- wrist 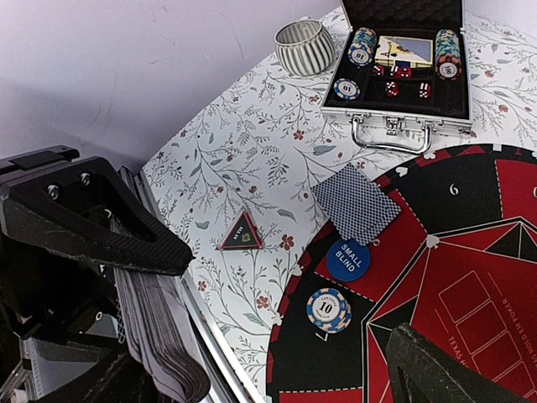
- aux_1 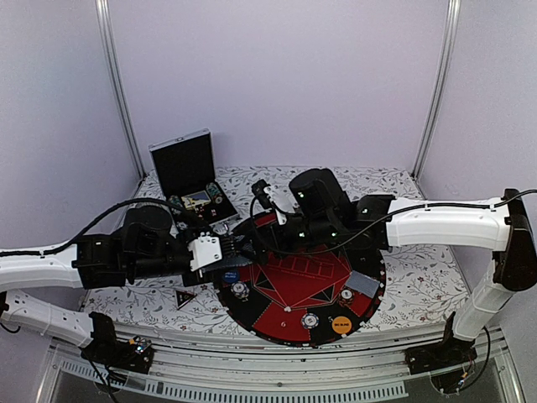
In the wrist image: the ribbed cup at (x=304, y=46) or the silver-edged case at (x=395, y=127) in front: the silver-edged case
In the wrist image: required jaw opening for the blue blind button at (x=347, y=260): 1.9in
